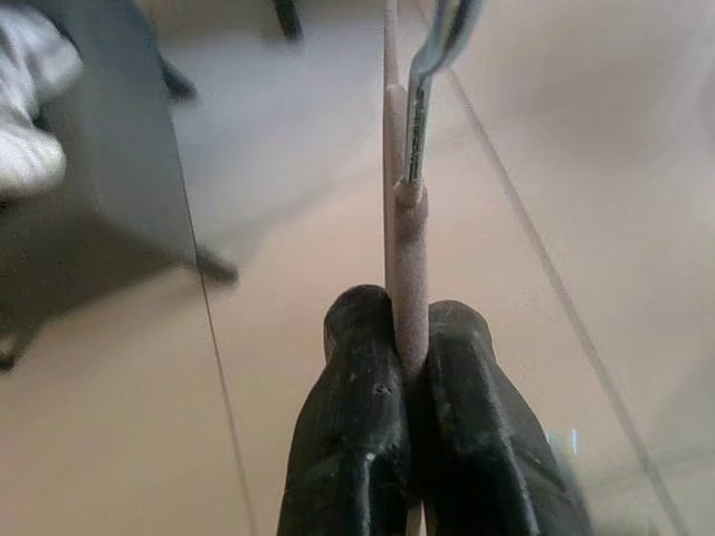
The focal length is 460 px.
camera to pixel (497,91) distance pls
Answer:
about 84 cm
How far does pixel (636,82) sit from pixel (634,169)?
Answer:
about 16 cm
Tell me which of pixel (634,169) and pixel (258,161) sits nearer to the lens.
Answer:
pixel (634,169)
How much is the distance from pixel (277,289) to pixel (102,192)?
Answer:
about 34 cm
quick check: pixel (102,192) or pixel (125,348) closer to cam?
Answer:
pixel (102,192)
